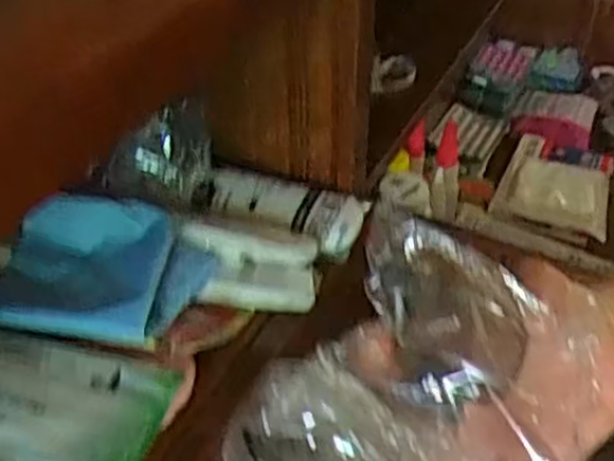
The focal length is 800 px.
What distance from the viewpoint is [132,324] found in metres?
0.405

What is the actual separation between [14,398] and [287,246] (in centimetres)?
16.7

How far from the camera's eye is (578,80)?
888 millimetres

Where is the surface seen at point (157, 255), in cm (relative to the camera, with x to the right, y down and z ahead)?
(-8.1, 1.3, 44.3)

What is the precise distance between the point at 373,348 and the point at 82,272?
0.245 meters

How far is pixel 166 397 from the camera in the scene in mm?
392

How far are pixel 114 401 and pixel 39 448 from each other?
0.130ft

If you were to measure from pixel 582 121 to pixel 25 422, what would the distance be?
66.3 cm

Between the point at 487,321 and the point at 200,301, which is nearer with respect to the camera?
the point at 487,321

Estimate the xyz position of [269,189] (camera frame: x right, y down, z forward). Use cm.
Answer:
(-2.4, -2.7, 52.0)

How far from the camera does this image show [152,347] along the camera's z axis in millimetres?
406

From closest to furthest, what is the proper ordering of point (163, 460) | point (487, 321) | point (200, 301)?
1. point (487, 321)
2. point (163, 460)
3. point (200, 301)

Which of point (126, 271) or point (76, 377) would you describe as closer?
point (76, 377)

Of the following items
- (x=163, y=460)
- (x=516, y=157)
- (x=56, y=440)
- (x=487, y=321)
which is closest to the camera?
(x=487, y=321)

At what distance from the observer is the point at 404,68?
0.660 m

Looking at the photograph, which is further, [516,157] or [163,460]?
[516,157]

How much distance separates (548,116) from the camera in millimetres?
843

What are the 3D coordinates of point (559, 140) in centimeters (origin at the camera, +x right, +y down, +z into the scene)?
(26.4, -9.5, 81.3)

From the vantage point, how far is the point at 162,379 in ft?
1.312

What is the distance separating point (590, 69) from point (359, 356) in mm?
752

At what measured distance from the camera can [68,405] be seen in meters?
0.378

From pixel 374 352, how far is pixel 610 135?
0.668 metres

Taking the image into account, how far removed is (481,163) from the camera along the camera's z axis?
772 mm
